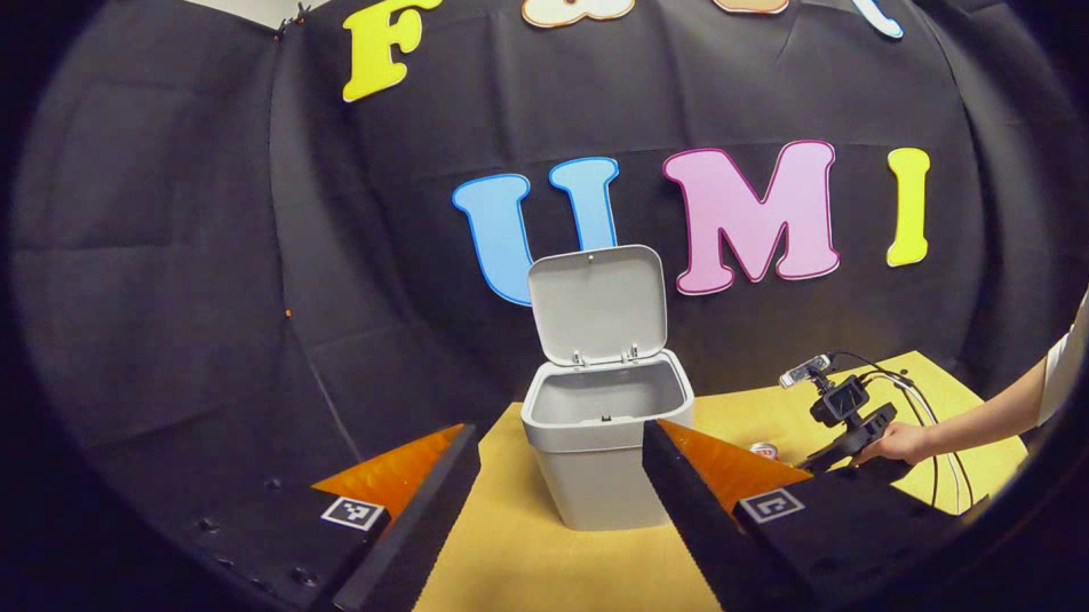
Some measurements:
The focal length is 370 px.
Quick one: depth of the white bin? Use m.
0.572
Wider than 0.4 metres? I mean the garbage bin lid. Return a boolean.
False
